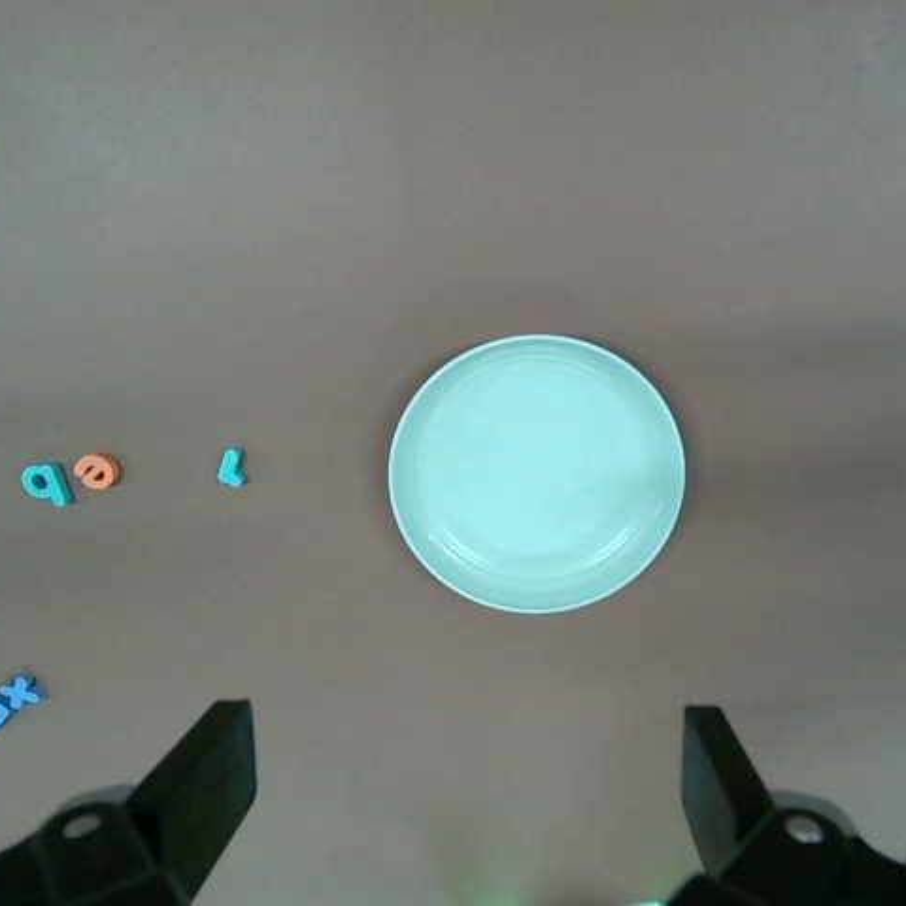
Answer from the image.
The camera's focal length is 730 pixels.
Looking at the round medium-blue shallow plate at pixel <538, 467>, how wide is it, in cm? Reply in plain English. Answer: Width-wise, the round medium-blue shallow plate at pixel <538, 467> comes in at 20 cm.
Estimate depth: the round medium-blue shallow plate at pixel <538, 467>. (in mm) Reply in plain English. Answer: Seen from the camera, the round medium-blue shallow plate at pixel <538, 467> lies at a depth of 511 mm.
